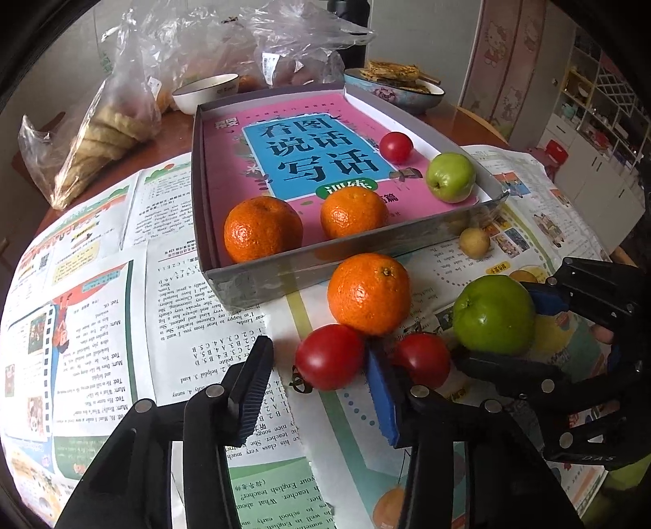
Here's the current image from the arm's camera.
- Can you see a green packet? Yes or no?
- no
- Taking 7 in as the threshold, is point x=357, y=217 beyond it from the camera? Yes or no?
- no
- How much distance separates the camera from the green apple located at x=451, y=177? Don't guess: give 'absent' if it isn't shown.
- 6.1 in
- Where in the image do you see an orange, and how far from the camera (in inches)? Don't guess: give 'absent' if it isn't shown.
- x=368, y=293, 4.1 in
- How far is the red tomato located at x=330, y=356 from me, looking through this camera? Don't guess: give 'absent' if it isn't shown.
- 3.9 in
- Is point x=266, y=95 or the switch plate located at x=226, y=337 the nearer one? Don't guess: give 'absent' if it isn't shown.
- absent
